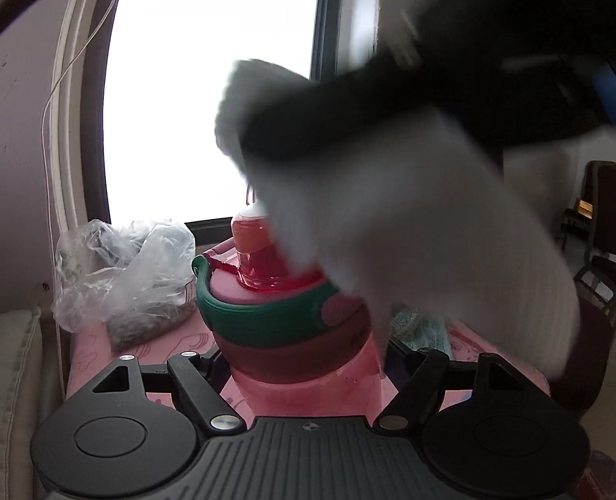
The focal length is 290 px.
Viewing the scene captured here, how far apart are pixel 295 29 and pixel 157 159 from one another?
0.393 metres

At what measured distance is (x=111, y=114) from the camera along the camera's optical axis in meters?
0.364

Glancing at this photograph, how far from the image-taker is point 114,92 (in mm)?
349

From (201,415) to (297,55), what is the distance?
2.117 ft

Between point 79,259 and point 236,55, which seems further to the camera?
point 236,55

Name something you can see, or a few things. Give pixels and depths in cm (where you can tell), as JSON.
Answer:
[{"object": "pink-red water bottle", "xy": [308, 346]}, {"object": "crumpled plastic bag", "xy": [127, 277], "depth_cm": 26.0}, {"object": "white cloth", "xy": [404, 231]}, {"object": "pink tablecloth", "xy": [96, 346], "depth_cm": 25.1}]

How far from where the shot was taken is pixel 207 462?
45 millimetres

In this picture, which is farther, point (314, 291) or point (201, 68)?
point (201, 68)

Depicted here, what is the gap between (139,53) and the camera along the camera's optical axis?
1.106 feet

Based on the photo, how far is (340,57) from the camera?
47.5 centimetres

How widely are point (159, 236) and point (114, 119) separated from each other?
31.5 cm

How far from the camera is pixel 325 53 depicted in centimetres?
46.5

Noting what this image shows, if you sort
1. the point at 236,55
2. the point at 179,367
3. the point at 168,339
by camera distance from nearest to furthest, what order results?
the point at 179,367 < the point at 168,339 < the point at 236,55

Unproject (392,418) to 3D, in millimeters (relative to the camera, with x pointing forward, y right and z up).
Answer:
(62, 19, -37)

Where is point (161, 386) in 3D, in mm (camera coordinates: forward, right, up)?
(87, -55, -42)

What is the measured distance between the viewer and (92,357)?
0.774 feet

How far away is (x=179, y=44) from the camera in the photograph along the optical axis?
36.7 cm

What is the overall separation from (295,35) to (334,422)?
2.160ft
